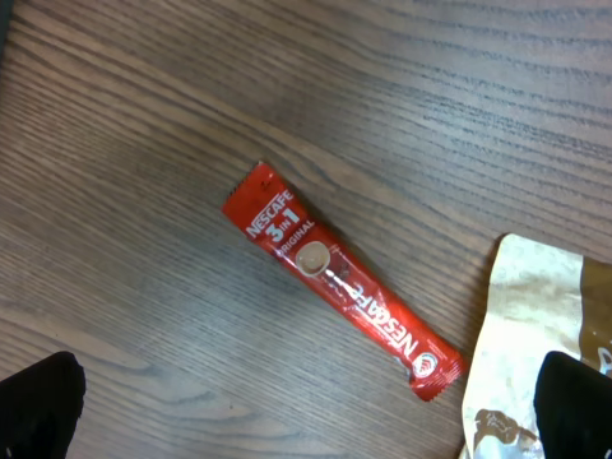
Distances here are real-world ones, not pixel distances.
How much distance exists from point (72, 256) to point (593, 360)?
10.93 inches

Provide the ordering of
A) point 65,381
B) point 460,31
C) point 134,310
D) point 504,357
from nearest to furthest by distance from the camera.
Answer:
point 65,381
point 460,31
point 504,357
point 134,310

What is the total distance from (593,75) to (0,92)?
0.951 ft

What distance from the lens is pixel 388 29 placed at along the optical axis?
189 millimetres

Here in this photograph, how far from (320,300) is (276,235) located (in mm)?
47

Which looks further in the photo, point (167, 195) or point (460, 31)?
point (167, 195)

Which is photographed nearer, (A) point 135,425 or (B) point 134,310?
(B) point 134,310

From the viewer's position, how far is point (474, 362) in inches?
8.86

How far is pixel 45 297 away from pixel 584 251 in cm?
30.0

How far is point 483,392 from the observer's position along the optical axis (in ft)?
0.739

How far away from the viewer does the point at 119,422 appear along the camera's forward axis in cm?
26.6

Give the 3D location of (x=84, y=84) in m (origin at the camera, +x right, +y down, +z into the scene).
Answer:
(-0.112, -0.073, 0.207)

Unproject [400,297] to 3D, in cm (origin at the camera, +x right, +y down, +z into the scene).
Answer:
(5.1, 3.7, 22.4)

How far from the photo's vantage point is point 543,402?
0.292ft

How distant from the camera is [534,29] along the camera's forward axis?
0.185m

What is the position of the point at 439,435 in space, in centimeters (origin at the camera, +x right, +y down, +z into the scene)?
(8.0, 12.4, 24.8)

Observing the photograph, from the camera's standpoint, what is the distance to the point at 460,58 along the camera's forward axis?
0.624 ft

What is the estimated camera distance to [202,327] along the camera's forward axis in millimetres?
240

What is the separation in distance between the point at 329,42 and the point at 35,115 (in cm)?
15.6

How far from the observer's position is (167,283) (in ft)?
0.768

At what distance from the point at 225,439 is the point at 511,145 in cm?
23.9

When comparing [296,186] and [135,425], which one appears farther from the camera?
[135,425]

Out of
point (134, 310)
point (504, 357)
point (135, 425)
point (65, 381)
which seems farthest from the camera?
point (135, 425)
